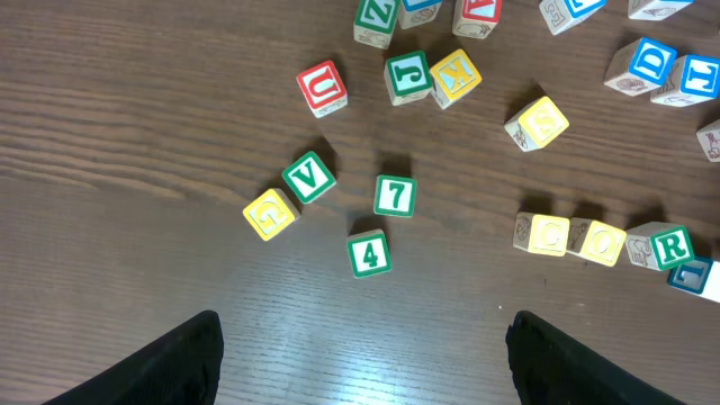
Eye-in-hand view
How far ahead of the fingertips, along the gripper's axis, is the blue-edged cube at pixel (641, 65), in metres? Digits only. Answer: 0.228
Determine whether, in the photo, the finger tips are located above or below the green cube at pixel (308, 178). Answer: Below
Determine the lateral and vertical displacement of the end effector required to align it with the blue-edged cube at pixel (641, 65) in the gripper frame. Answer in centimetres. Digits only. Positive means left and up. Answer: [-21.6, 4.4]
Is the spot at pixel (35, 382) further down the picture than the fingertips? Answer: Yes
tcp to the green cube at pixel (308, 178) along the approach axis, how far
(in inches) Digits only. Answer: 7.4
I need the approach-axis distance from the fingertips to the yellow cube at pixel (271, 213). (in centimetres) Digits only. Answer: 17.7
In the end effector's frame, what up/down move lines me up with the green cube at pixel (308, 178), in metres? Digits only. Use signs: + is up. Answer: -0.034
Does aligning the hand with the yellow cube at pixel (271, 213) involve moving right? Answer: No
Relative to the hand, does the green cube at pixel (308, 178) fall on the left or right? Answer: left
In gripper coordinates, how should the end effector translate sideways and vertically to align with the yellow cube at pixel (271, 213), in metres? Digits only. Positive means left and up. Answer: [0.069, -0.058]
